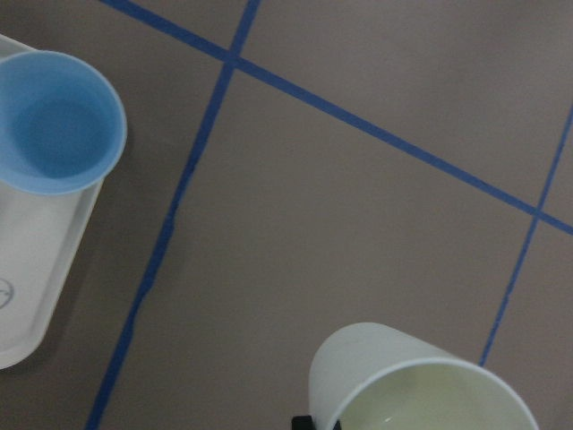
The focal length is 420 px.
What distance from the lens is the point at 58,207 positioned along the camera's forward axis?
30.0 centimetres

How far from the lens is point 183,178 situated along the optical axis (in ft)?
1.104

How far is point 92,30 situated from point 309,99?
177 millimetres

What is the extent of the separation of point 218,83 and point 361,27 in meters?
0.144

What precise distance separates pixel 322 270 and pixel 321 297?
0.026 m

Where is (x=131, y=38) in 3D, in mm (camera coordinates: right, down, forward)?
(-116, -133, 309)

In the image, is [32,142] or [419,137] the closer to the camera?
[32,142]

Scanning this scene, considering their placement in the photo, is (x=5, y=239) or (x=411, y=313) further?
(x=411, y=313)

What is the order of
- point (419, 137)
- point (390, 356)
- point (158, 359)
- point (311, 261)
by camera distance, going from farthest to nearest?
point (419, 137) > point (311, 261) > point (158, 359) > point (390, 356)

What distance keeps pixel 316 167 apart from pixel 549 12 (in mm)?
331

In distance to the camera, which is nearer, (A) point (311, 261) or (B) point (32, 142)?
(B) point (32, 142)

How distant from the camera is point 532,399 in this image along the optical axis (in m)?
0.536

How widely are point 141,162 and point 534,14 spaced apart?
443 millimetres

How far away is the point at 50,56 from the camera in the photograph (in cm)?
22.4

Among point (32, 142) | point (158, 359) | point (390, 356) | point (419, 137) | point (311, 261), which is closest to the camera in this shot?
point (390, 356)

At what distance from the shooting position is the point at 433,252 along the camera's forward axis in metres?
0.443

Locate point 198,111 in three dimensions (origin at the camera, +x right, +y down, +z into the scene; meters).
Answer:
(-0.071, -0.085, 0.334)

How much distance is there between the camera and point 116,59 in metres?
0.307

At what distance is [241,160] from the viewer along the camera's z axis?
1.156ft

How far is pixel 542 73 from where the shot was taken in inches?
18.42

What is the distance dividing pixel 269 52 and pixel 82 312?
0.843 ft

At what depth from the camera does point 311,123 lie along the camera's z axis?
1.220 feet

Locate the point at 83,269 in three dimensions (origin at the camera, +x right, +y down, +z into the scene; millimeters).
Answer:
(-155, 39, 317)
